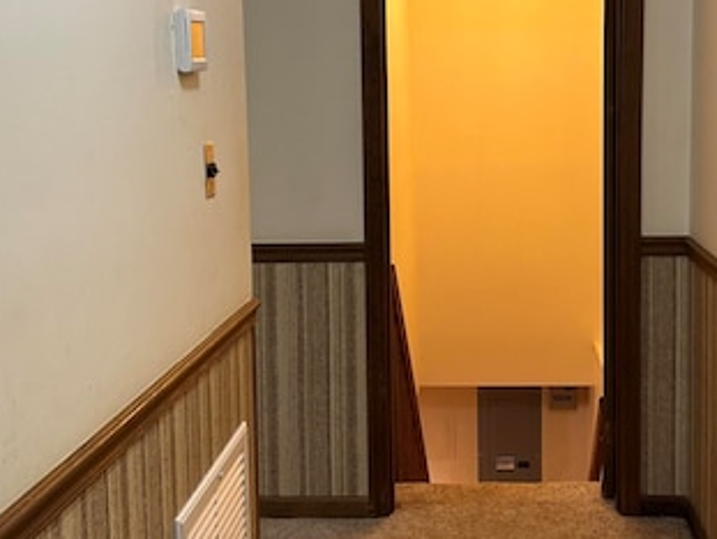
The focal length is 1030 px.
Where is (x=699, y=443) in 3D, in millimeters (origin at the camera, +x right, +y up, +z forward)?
(1041, -531, 3100)

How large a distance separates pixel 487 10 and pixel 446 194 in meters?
0.93

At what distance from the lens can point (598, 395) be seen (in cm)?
554

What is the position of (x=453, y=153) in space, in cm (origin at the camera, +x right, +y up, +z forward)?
(47, 58, 510)

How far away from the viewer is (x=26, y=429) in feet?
4.27

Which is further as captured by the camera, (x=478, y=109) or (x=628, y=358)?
(x=478, y=109)

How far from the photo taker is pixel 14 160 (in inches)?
49.1

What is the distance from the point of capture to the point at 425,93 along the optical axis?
506 centimetres

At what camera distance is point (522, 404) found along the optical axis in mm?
5978

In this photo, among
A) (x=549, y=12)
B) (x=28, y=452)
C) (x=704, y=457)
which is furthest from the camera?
(x=549, y=12)

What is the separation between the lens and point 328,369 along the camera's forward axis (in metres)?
3.34

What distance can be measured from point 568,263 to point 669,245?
6.69 feet

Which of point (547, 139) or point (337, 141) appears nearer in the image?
point (337, 141)

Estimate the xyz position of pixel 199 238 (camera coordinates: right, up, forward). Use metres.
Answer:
(-0.30, 0.06, 1.97)

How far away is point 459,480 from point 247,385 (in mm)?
4175

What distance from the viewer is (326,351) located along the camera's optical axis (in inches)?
131

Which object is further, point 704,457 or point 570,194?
point 570,194

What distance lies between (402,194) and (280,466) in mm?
1676

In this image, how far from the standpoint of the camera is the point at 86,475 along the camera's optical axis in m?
1.45

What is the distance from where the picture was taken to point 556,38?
4.92 m

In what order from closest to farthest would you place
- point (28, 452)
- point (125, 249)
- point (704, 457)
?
point (28, 452) → point (125, 249) → point (704, 457)

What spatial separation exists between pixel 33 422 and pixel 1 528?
141 millimetres

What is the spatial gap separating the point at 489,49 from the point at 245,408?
3102 mm
